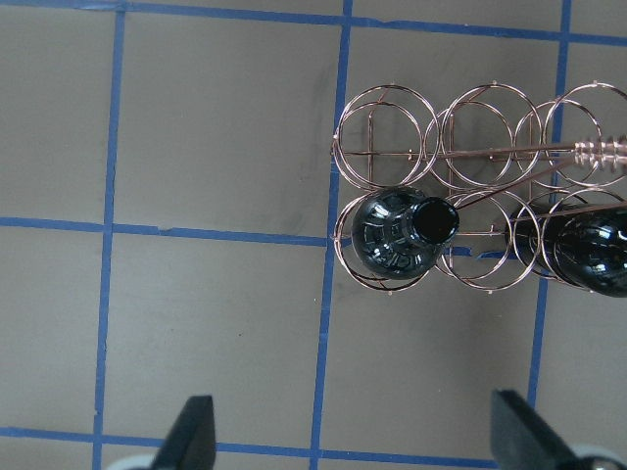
Relative to the hand, does the wine bottle at pixel (404, 229) fall on the left or right?
[A] right
[B] left
A
How much more must the gripper move forward for its fingers to be level with the wine bottle at pixel (404, 229)?
[A] 20 millimeters
[B] 115 millimeters
[C] 36 millimeters
[D] 64 millimeters
B
